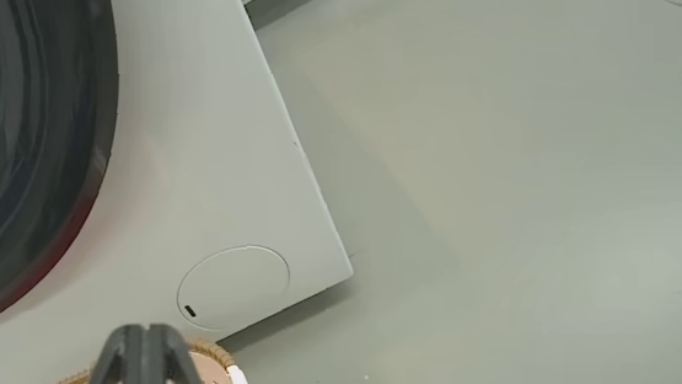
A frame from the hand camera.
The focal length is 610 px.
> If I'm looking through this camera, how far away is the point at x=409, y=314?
0.61 m
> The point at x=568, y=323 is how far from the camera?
0.56 m
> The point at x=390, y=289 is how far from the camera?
0.64 m
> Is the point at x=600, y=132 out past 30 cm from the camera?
yes
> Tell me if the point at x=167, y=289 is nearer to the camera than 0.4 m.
no
